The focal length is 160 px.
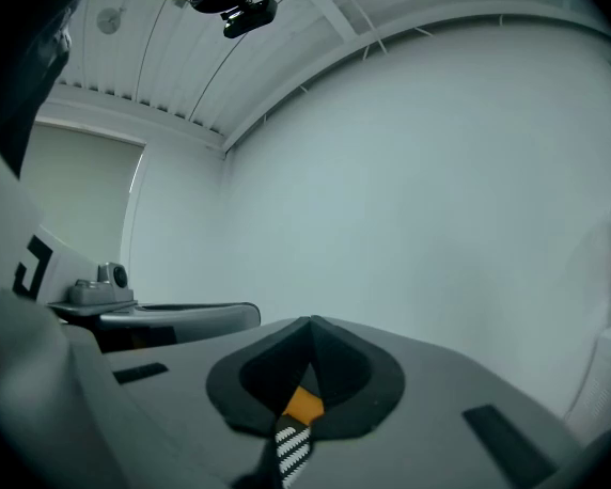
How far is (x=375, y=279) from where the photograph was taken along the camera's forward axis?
674 millimetres

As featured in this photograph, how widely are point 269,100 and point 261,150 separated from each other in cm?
47.9

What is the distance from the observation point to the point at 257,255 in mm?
1229

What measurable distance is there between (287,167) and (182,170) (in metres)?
1.328

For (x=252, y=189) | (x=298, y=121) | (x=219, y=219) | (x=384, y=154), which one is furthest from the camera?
(x=219, y=219)

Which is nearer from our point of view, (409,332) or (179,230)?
(409,332)

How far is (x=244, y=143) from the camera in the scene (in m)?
1.654

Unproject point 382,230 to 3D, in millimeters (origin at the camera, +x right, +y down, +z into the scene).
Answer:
(344, -62, 671)

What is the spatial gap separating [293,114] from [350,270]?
134.7 cm

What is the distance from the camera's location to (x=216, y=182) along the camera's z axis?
1.752 m

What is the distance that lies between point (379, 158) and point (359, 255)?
0.494 m

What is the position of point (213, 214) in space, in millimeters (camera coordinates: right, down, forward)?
(-1090, -349, 1738)

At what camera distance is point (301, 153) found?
1.035 meters

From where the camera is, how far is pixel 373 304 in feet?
2.192

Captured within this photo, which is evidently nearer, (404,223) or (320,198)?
(404,223)

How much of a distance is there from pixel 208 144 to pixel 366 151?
188.9cm

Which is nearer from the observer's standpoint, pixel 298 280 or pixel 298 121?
pixel 298 280

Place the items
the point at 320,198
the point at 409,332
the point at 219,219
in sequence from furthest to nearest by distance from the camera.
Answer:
1. the point at 219,219
2. the point at 320,198
3. the point at 409,332

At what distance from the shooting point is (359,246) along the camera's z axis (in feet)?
2.416

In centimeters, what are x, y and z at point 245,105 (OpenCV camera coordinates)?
(-65.0, -145.5, 130.4)

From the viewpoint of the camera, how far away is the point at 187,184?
1509 mm

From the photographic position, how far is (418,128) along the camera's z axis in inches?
22.25

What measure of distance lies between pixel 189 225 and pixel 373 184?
1.801 m
